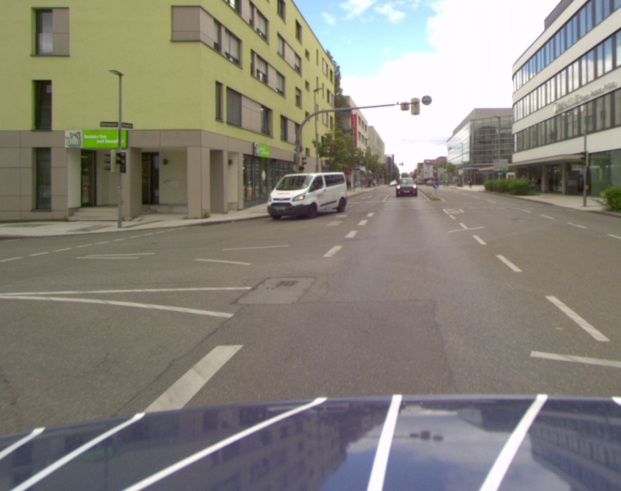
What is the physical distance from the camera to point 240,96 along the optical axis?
24225 millimetres

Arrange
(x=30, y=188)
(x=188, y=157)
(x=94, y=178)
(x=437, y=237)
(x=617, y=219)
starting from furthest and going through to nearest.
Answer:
1. (x=94, y=178)
2. (x=30, y=188)
3. (x=188, y=157)
4. (x=617, y=219)
5. (x=437, y=237)

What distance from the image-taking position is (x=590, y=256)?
25.8ft

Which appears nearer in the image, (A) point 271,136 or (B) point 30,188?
(B) point 30,188

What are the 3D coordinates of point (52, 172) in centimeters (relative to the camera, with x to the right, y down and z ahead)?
(-1106, -342, 2153)

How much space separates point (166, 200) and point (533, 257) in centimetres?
2033

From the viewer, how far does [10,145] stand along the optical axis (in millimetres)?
21753

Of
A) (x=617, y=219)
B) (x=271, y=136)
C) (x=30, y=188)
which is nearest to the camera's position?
(x=617, y=219)

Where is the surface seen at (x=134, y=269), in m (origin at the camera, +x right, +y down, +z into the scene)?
(-3.36, 0.40, 9.71)

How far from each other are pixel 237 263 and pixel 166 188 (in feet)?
52.8

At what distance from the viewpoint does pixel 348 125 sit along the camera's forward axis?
67538mm

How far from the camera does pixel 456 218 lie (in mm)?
15812

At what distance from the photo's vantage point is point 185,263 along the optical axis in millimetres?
9987

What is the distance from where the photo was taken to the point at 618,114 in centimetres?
2286

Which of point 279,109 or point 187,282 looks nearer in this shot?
point 187,282

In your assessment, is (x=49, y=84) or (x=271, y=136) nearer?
(x=49, y=84)

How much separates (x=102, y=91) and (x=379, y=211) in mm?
13596

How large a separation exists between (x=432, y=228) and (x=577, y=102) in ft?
79.2

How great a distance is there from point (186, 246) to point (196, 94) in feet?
32.2

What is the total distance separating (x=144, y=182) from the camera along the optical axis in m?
24.9

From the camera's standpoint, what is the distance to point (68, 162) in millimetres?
21467

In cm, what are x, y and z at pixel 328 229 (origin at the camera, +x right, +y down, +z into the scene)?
(77, -58, 1522)

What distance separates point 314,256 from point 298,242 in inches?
95.3
